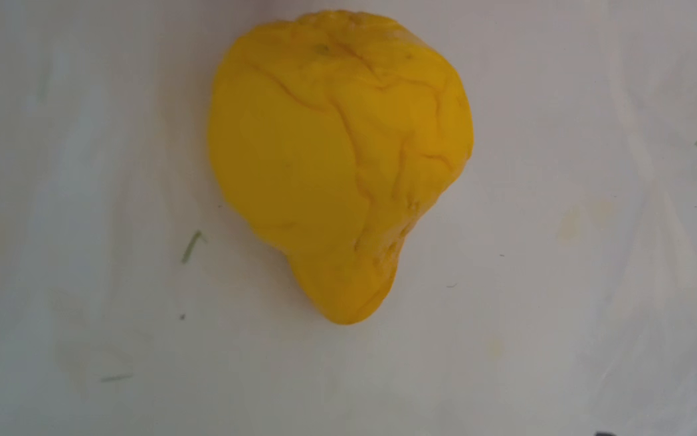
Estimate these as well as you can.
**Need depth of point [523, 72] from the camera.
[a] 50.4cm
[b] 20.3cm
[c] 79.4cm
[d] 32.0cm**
b

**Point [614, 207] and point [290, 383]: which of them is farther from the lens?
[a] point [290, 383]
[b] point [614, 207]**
b

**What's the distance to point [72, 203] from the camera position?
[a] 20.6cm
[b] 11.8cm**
b

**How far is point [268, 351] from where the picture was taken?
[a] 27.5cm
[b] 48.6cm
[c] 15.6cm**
c

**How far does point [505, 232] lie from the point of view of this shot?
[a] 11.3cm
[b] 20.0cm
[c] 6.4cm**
b

